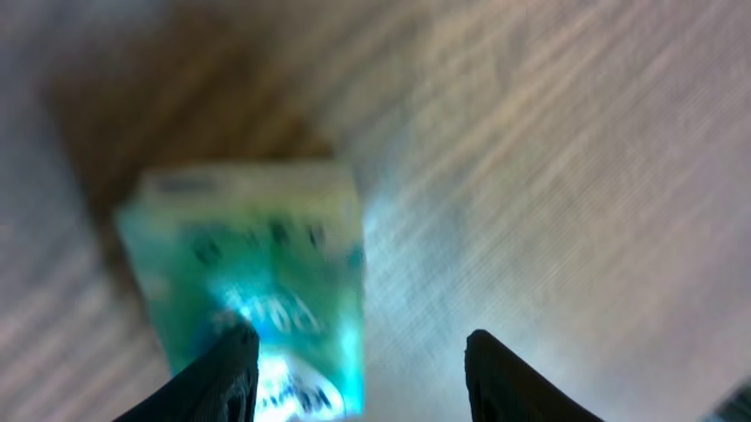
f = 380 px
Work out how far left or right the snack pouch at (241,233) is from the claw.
I'd say 28 millimeters left.
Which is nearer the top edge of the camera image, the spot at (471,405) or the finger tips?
The finger tips are nearer the top of the camera image than the spot at (471,405).
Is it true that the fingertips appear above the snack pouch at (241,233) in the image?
No.
